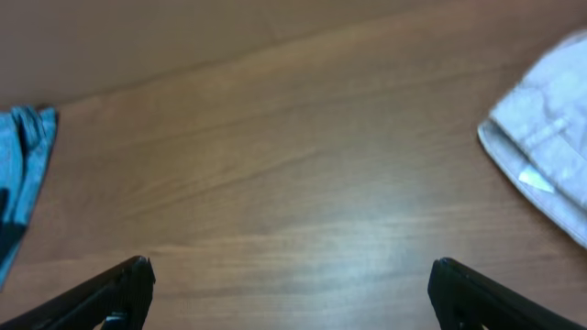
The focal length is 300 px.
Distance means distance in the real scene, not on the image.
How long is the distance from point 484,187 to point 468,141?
0.069 m

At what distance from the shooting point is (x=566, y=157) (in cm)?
31.9

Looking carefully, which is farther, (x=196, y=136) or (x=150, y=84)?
(x=150, y=84)

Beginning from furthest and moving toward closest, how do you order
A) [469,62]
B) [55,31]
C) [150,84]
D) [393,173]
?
[150,84] > [55,31] > [469,62] > [393,173]

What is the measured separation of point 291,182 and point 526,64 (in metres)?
0.393

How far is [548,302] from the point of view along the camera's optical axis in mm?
323

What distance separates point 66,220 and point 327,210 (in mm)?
504

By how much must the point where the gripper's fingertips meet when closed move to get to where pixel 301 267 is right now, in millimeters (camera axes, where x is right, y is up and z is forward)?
(15, -108, 317)

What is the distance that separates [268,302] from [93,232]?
1.180 feet

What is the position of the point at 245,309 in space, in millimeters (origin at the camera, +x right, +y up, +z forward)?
(-63, -201, 409)

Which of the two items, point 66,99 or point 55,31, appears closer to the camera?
point 55,31

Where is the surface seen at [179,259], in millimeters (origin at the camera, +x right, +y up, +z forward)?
(-176, -152, 467)

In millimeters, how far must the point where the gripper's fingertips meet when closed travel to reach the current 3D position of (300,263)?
336

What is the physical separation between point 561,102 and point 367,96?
243mm

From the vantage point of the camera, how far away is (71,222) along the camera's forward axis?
1.835 feet

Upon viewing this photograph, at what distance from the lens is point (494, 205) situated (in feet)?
1.230

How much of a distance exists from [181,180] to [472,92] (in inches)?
19.46

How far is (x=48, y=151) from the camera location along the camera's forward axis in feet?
2.137

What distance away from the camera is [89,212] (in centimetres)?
55.8

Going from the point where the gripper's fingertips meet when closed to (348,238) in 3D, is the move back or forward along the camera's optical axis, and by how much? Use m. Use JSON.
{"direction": "forward", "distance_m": 0.314}

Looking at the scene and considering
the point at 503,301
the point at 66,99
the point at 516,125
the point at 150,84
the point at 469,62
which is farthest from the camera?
the point at 66,99

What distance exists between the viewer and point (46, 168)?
0.640m

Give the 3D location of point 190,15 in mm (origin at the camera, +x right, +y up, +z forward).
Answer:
(-177, 262, 520)

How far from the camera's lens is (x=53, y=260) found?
0.535 m

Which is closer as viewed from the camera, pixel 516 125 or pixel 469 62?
pixel 516 125

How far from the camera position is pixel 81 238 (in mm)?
537

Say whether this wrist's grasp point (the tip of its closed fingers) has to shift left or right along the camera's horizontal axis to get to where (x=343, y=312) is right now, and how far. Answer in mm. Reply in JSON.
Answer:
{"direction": "right", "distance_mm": 67}
